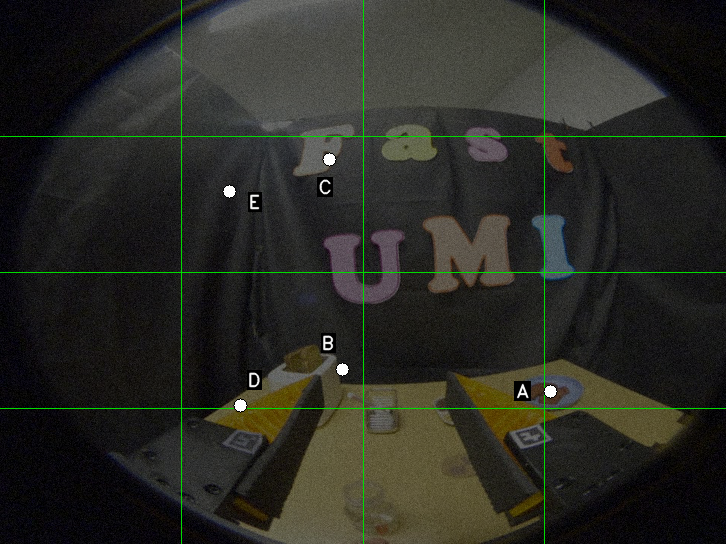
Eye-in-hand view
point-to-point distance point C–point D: 104.9 cm
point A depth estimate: 44.1 cm
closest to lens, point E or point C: Point E
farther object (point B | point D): Point B
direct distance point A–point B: 68.8 cm
